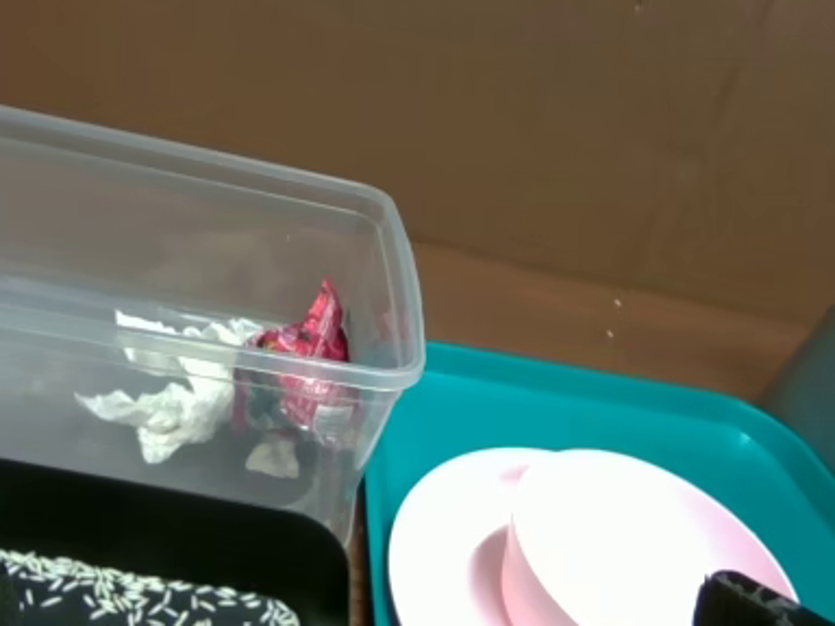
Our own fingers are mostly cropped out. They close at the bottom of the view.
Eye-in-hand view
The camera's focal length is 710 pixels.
left/right shift for the small white bowl at (620, 535):
112 millimeters right
fingertip plane to the small white bowl at (620, 535):
166 millimeters
